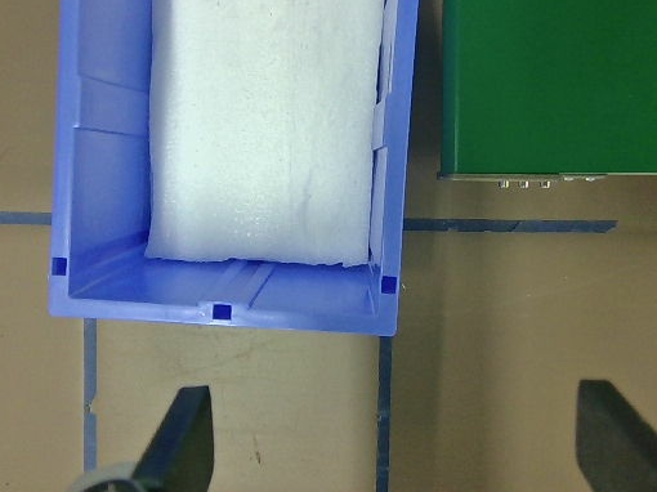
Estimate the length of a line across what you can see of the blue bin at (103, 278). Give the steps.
True span ≈ 20.0 cm
Edges: (59, 91), (410, 104)
Apparent span = √((410 - 59)² + (104 - 91)²) = 351 px
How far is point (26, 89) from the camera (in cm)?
47.4
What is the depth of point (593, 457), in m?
0.14
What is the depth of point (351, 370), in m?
0.49
